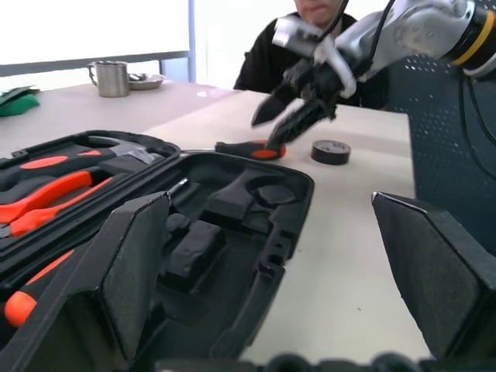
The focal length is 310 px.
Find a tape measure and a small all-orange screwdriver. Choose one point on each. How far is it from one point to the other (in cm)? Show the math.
Tape measure: pixel (331, 153), depth ≈ 38.4 cm
Small all-orange screwdriver: pixel (256, 150), depth ≈ 37.7 cm
Gap in the image plane ≈ 9.5 cm
Depth gap = 38.4 − 37.7 = 0.7 cm
Total distance = √(gap in the image plane² + depth gap²) = √(9.5² + 0.7²) = 9.5 cm
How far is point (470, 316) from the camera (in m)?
0.060
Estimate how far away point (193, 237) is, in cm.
20.5
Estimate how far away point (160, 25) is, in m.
1.197
